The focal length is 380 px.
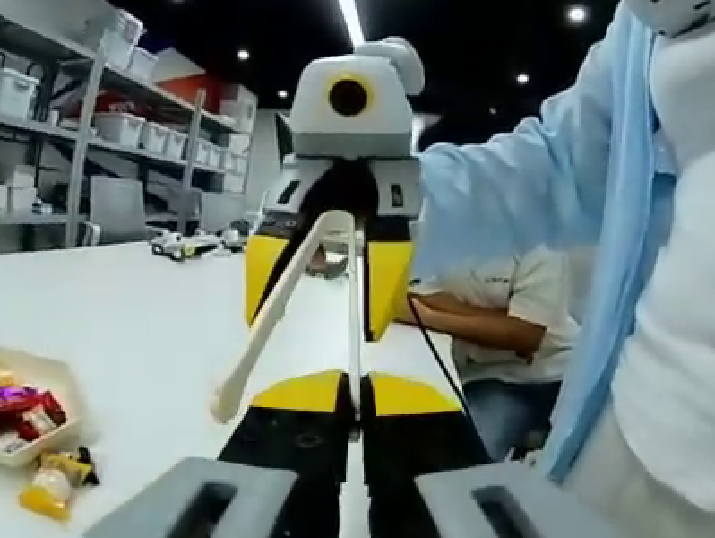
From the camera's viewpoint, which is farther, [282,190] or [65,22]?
[65,22]

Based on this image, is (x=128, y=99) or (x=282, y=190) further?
(x=128, y=99)

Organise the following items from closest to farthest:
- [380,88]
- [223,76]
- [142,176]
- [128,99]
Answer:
[380,88] → [128,99] → [142,176] → [223,76]

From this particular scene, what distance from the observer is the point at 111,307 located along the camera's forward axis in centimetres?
65.6

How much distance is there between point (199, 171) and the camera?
4.019 meters

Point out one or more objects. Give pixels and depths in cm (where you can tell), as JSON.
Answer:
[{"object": "container", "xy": [6, 404]}, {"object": "white counter", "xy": [43, 314], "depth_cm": 51.2}]

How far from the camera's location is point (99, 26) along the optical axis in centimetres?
187.0

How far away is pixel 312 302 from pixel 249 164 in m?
4.466

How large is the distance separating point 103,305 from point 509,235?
746 mm

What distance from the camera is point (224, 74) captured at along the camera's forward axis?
4.556 metres

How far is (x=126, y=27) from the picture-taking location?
2017mm

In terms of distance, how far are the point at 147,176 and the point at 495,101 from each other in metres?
4.589

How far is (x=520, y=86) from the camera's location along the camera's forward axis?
4.263 m

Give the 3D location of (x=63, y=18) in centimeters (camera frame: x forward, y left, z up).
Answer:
(178.2, 234.4, 181.2)

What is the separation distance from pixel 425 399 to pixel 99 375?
0.490 m

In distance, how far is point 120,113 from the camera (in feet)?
7.827

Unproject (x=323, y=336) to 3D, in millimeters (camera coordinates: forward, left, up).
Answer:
(760, 68, -137)

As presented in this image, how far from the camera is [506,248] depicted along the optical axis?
0.348 m
